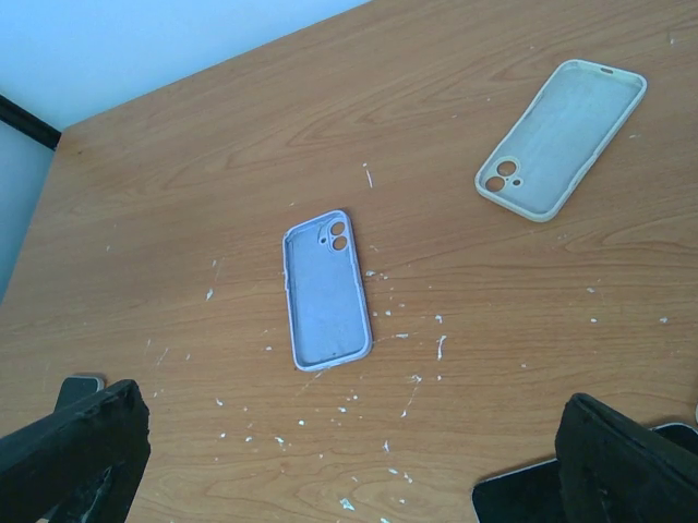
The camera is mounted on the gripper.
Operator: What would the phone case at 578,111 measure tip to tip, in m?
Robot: 0.155 m
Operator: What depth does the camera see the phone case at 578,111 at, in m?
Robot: 0.368 m
